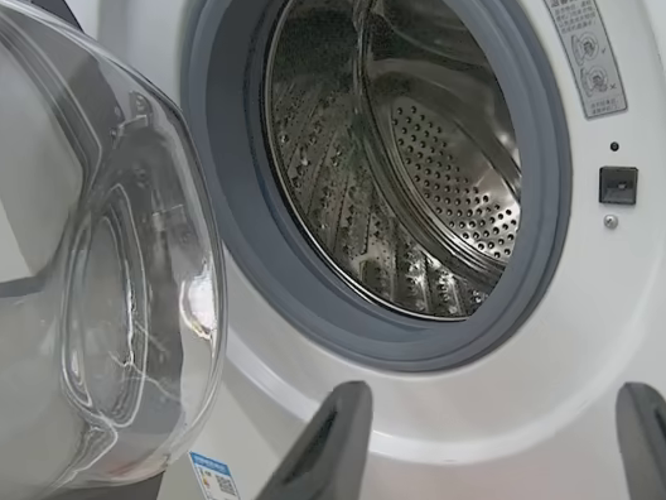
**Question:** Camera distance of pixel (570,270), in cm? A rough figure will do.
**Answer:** 39 cm

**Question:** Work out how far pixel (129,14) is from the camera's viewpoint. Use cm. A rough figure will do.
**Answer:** 58 cm

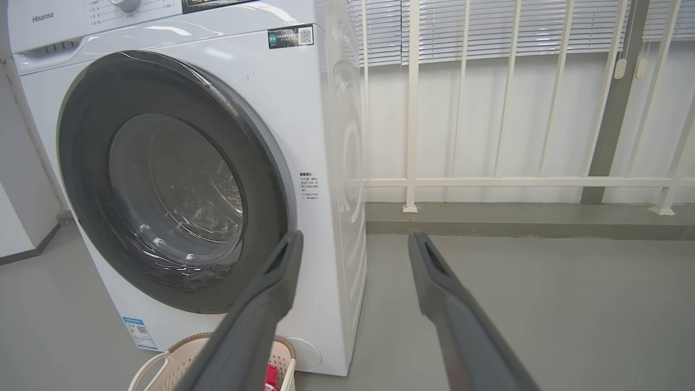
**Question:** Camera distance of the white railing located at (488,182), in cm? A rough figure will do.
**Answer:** 132 cm

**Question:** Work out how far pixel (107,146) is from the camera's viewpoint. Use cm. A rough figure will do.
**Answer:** 49 cm

